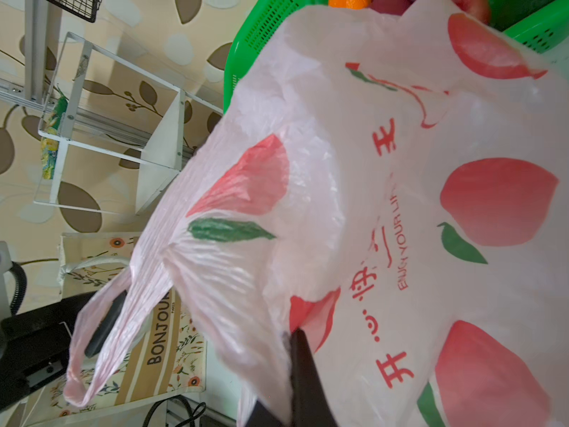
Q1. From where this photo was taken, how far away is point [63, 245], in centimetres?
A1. 48.6 cm

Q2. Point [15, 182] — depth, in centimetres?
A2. 60.0 cm

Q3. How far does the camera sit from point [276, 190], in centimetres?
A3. 10.1 cm

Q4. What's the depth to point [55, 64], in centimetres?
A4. 57.4 cm

